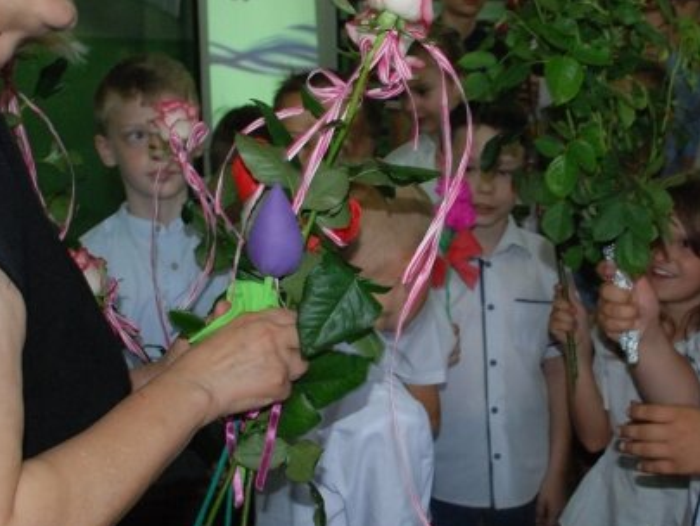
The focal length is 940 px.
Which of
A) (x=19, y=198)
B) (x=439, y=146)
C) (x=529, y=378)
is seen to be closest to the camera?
(x=19, y=198)

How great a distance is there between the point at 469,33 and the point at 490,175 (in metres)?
1.51

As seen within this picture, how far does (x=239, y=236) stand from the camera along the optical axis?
3.46ft

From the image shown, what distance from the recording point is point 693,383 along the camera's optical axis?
62.4 inches

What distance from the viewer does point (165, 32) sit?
550 centimetres

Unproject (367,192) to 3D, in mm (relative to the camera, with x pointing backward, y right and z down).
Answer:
(-1376, 27, -101)

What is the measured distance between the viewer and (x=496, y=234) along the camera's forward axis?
7.43ft

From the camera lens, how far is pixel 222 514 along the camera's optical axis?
202cm

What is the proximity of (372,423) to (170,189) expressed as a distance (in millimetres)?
1184

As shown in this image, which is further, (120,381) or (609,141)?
(609,141)

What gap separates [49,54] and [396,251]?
2.00 ft

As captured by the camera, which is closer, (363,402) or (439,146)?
(363,402)

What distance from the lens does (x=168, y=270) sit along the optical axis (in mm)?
2420

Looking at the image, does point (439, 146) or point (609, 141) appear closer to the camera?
point (609, 141)

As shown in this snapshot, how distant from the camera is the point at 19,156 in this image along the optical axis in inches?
35.4

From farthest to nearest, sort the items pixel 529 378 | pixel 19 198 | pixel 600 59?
pixel 529 378, pixel 600 59, pixel 19 198

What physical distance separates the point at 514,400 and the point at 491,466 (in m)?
0.16

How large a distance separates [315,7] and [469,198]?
493 cm

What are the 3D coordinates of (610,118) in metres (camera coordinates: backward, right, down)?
(-1.41, 0.40, -0.22)

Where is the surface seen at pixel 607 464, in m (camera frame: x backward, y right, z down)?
(-1.88, 0.53, 0.41)

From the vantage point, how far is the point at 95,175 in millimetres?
4761

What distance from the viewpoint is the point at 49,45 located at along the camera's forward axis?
1.35m

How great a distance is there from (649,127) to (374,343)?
85 centimetres
